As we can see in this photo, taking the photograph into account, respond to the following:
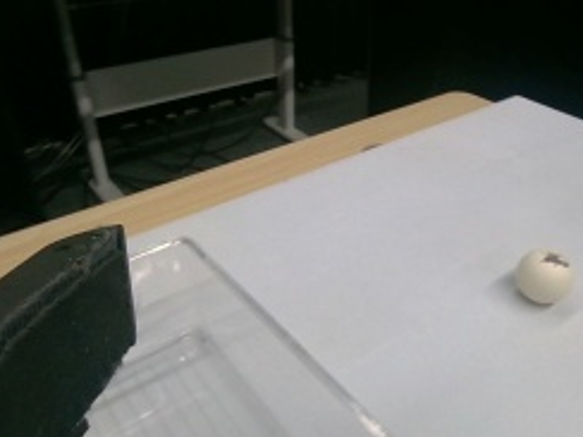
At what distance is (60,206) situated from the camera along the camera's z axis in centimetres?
175.6

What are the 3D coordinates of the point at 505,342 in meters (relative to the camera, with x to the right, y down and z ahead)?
(0.148, 0.086, 0.347)

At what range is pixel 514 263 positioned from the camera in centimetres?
41.3

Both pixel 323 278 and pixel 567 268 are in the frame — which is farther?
pixel 323 278

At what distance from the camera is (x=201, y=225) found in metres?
0.465

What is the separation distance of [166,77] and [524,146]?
4.682ft

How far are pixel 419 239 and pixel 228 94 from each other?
2011 millimetres

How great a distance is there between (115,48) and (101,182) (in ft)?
1.695

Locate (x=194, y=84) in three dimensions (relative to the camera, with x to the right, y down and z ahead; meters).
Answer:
(-0.332, -0.466, 1.835)

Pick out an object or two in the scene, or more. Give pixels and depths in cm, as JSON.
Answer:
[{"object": "ball", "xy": [545, 278], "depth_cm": 35.0}, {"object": "tray", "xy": [192, 271], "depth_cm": 33.3}]

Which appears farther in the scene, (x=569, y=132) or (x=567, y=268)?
(x=569, y=132)

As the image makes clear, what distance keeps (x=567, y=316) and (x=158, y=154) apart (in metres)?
1.835

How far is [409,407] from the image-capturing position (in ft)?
1.013

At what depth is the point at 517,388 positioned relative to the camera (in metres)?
0.317

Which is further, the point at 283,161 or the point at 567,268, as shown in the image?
the point at 283,161

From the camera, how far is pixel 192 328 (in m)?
0.366

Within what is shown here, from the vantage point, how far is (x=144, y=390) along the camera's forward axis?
0.324 metres

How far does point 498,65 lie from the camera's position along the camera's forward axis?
109.1 centimetres
